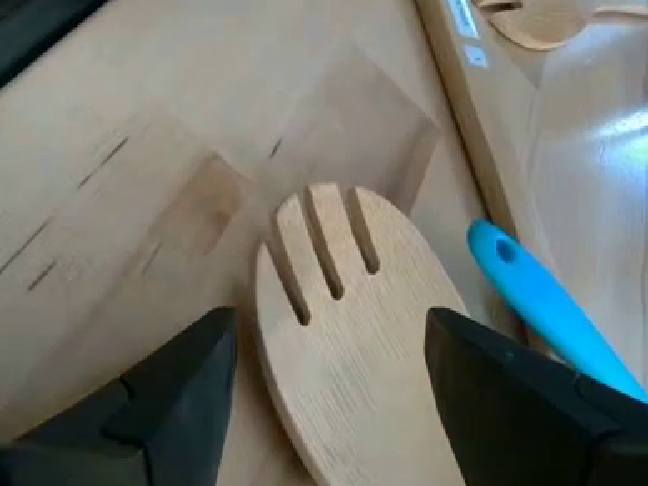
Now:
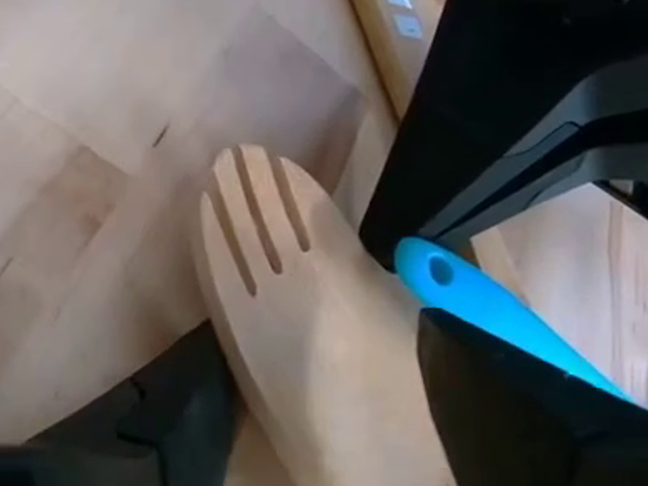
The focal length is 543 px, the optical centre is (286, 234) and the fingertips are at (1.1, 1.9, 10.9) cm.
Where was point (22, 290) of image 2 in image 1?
[168, 269]
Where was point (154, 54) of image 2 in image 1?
[269, 75]
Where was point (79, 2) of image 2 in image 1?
[211, 27]
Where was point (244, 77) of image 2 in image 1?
[339, 100]
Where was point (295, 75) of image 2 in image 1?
[380, 102]
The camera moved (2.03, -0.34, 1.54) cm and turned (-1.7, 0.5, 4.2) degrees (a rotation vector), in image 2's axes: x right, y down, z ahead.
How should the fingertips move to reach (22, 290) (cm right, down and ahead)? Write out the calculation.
Match in image 1: (168, 269)
Lens distortion: small
With the camera's turn undone = (168, 269) rotated by (1.7, -0.5, -4.2) degrees = (166, 262)
Disparity in x = 166 - 22 = 144 px
Pixels from centre = 166 - 286 = -120 px
Depth = (focal length * move right - pixels from centre * move ahead) / disparity = (543 * 2.03 - (-120) * 1.54) / 144 = (1102.29 - (-184.8)) / 144 = 1287.09 / 144 = 8.9 cm
Right of the camera = (x - centre x) * depth / focal length = (22 - 286) * 8.9 / 543 = -4.3 cm
Down from the camera = (y - centre y) * depth / focal length = (290 - 234) * 8.9 / 543 = 0.9 cm
From the fingertips = (right, down, depth) - fingertips = (-4.3, 0.9, 8.9) - (1.1, 1.9, 10.9) = (-5.4, -1.0, -2.0) cm
If I closed now, would that point be between the fingertips? no
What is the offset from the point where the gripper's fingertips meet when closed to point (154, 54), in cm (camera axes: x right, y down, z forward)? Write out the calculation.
Match in image 1: (269, 75)
Lens distortion: small
With the camera's turn undone = (269, 75) rotated by (1.7, -0.5, -4.2) degrees = (252, 59)
Disparity in x = 252 - 154 = 98 px
Pixels from centre = 252 - 286 = -34 px
Depth = (focal length * move right - pixels from centre * move ahead) / disparity = (543 * 2.03 - (-34) * 1.54) / 98 = (1102.29 - (-52.36)) / 98 = 1154.65 / 98 = 11.8 cm
Right of the camera = (x - centre x) * depth / focal length = (154 - 286) * 11.8 / 543 = -2.9 cm
Down from the camera = (y - centre y) * depth / focal length = (54 - 234) * 11.8 / 543 = -3.9 cm
From the fingertips = (right, down, depth) - fingertips = (-2.9, -3.9, 11.8) - (1.1, 1.9, 10.9) = (-4.0, -5.8, 0.9) cm
If I closed now, would that point be between the fingertips? no
